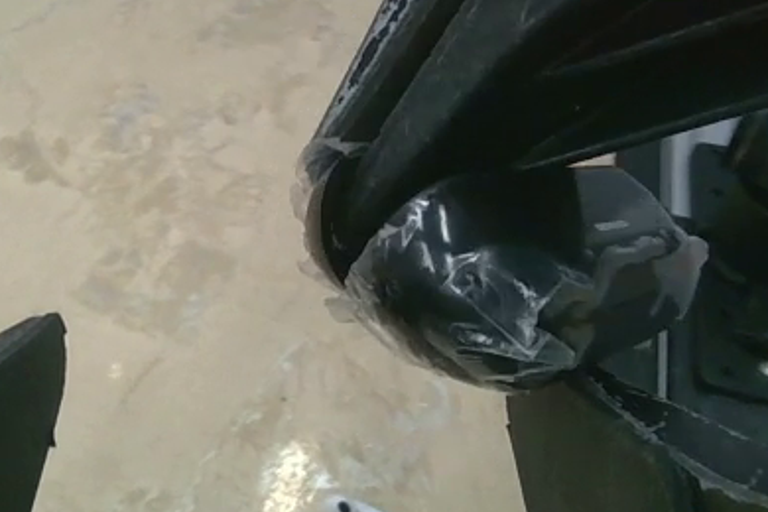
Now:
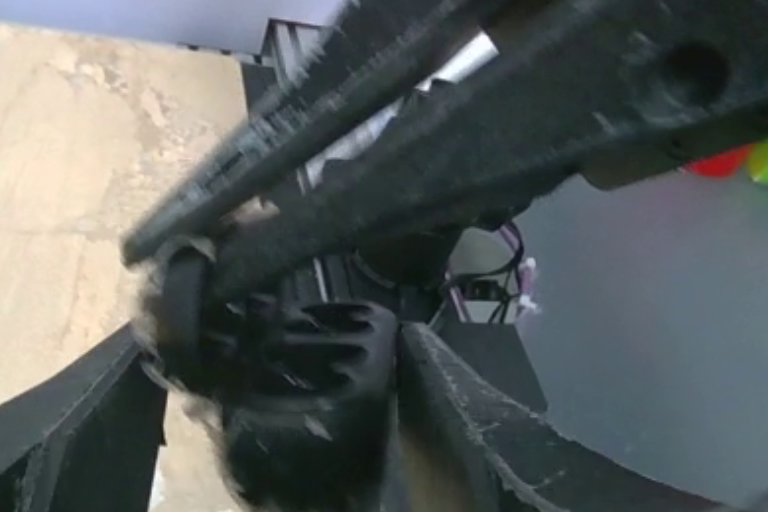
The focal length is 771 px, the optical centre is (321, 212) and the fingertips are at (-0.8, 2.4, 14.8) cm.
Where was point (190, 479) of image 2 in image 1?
[476, 419]
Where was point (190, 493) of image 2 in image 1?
[472, 429]
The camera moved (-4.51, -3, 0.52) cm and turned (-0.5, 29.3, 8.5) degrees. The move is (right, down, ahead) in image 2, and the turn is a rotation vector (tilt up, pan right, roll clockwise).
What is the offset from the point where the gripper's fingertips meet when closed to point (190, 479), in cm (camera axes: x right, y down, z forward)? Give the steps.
Same point in image 1: (476, 419)
Lens distortion: small
Without the rotation = (476, 419) rotated by (0.5, -29.3, -8.5) degrees = (103, 420)
Disparity in x = 103 - 190 = -87 px
Pixels from centre = 103 - 321 = -218 px
Depth = (focal length * move right - pixels from centre * move ahead) / disparity = (771 * (-4.51) - (-218) * 0.52) / (-87) = (-3477.21 - (-113.36)) / (-87) = -3363.85 / (-87) = 38.7 cm
Right of the camera ~ -6.7 cm
Down from the camera ~ 13.5 cm
From the fingertips = (right, down, depth) - fingertips = (-6.7, 13.5, 38.7) - (-0.8, 2.4, 14.8) = (-5.9, 11.1, 23.9) cm
Would closing now pinch that exact spot? no
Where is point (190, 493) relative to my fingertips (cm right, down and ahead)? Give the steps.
Same point in image 1: (472, 429)
Lens distortion: small
Without the rotation = (472, 429) rotated by (0.5, -29.3, -8.5) degrees = (101, 431)
Disparity in x = 101 - 190 = -89 px
Pixels from centre = 101 - 321 = -220 px
Depth = (focal length * move right - pixels from centre * move ahead) / disparity = (771 * (-4.51) - (-220) * 0.52) / (-89) = (-3477.21 - (-114.4)) / (-89) = -3362.81 / (-89) = 37.8 cm
Right of the camera = (x - centre x) * depth / focal length = (190 - 321) * 37.8 / 771 = -6.4 cm
Down from the camera = (y - centre y) * depth / focal length = (493 - 212) * 37.8 / 771 = 13.8 cm
From the fingertips = (right, down, depth) - fingertips = (-6.4, 13.8, 37.8) - (-0.8, 2.4, 14.8) = (-5.6, 11.4, 23.0) cm
Would closing now pinch that exact spot? no
